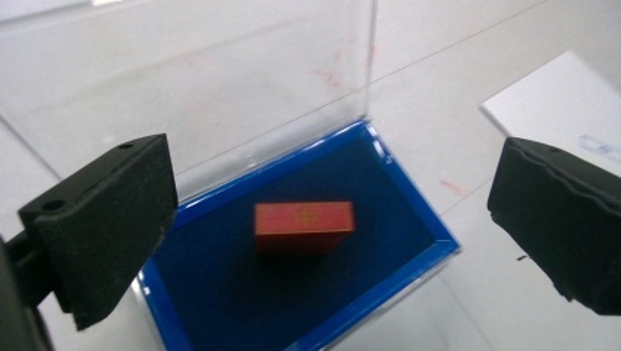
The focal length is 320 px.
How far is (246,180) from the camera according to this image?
149 mm

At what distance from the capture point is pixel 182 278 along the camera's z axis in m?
0.13

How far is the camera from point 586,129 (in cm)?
21.7

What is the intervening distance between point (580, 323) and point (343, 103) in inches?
6.81

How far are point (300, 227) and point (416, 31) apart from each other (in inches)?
7.74

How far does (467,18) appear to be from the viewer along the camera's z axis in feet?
0.81

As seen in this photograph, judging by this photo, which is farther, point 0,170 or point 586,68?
point 586,68

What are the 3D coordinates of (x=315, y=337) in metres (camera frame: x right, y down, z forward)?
(0.002, 0.066, 0.129)

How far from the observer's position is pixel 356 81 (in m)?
0.21

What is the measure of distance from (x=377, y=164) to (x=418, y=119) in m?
0.06

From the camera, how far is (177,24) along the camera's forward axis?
0.20m

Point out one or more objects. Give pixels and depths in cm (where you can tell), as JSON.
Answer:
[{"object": "small red block", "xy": [305, 225], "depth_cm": 10.3}, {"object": "clear box", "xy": [409, 212]}]

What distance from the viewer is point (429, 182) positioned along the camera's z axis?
18.3 cm

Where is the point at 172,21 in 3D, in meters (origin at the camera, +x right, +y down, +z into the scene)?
(-0.089, -0.099, 0.203)

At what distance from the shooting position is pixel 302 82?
19.9cm

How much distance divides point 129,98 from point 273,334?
0.480 ft

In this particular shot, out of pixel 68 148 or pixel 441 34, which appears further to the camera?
pixel 441 34

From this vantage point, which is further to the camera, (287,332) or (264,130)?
(264,130)
